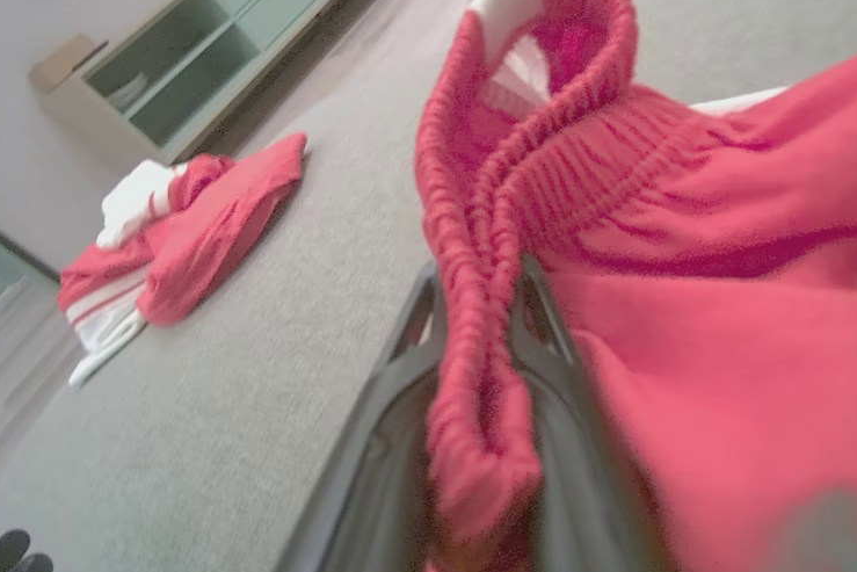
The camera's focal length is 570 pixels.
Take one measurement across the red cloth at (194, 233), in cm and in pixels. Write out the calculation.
Physical size ≈ 17.6 cm
Edge pixels: (116, 299), (305, 140)
Size in pixels = √((305 − 116)² + (299 − 140)²) = 247 px
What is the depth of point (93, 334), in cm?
41.0
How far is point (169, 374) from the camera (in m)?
0.329
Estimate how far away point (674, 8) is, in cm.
28.4
